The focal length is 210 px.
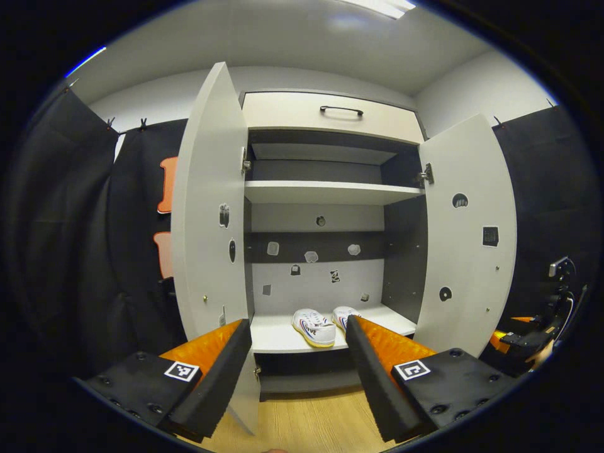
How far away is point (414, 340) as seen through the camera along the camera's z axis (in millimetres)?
435

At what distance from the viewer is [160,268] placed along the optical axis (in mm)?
704

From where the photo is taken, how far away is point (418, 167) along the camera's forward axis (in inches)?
19.42

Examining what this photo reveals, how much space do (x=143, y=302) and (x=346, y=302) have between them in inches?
36.09

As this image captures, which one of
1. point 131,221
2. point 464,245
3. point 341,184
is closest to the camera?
point 464,245

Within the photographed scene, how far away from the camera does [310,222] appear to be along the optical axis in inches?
28.60

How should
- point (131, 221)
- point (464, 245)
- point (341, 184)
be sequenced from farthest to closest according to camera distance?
1. point (131, 221)
2. point (341, 184)
3. point (464, 245)

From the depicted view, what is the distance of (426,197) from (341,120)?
33.0 cm

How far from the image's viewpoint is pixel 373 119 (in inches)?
18.37

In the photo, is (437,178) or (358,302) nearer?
(437,178)

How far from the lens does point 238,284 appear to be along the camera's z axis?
0.352m

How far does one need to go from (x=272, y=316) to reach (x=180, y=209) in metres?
0.610

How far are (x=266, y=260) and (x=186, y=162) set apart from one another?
0.580 metres

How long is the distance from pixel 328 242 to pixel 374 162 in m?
0.391

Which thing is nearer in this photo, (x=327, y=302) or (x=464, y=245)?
(x=464, y=245)

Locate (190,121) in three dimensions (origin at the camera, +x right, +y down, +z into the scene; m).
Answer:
(-0.118, -0.128, 0.162)

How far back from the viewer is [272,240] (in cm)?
70.6

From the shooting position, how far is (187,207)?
0.521ft

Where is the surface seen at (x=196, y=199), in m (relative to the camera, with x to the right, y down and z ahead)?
(-0.105, -0.031, 0.179)

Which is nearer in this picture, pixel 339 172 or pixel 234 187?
pixel 234 187

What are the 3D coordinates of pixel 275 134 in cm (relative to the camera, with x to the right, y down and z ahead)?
(-6.9, -27.5, 47.4)

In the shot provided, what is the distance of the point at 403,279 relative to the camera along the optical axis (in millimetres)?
591

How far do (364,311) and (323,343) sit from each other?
316 mm
